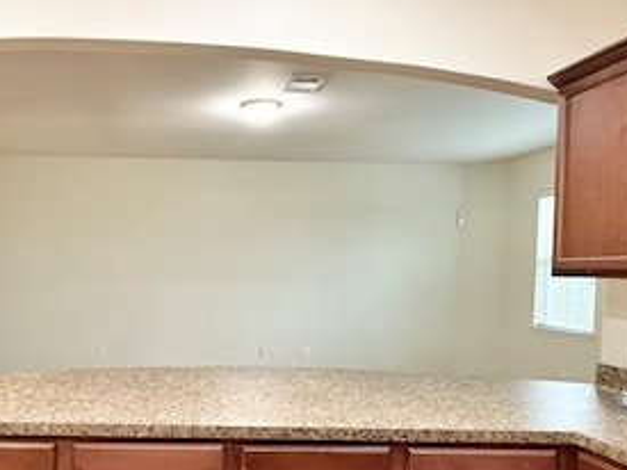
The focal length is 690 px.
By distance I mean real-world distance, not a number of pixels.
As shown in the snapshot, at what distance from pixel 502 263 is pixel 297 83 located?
15.1 feet

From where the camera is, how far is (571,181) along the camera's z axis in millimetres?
2744

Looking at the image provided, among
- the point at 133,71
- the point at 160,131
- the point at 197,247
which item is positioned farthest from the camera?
the point at 197,247

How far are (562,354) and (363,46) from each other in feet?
16.9

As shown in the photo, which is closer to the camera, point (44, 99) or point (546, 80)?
point (546, 80)

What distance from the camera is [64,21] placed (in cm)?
252

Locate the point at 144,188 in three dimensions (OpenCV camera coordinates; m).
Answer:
(-1.90, -0.52, 7.62)

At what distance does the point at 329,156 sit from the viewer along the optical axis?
7709mm

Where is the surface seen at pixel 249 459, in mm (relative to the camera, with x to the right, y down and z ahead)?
(-191, 661, 2000)

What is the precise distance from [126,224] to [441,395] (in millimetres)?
5620

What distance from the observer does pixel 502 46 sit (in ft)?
9.60

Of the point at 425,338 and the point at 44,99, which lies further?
the point at 425,338

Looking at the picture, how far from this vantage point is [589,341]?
6.76 meters

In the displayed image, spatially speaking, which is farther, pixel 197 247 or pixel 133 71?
pixel 197 247

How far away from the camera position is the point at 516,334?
26.0 feet

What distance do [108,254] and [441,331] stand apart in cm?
396

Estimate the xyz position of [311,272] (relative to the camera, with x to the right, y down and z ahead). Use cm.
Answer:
(-8, 45, 810)

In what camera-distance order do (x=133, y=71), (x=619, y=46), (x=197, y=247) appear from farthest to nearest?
(x=197, y=247) → (x=133, y=71) → (x=619, y=46)

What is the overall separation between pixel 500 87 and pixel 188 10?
126 centimetres

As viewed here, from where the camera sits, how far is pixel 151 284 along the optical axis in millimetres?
7631

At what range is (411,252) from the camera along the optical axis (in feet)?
27.6

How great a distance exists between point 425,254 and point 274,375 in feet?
18.9

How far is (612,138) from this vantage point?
254 centimetres
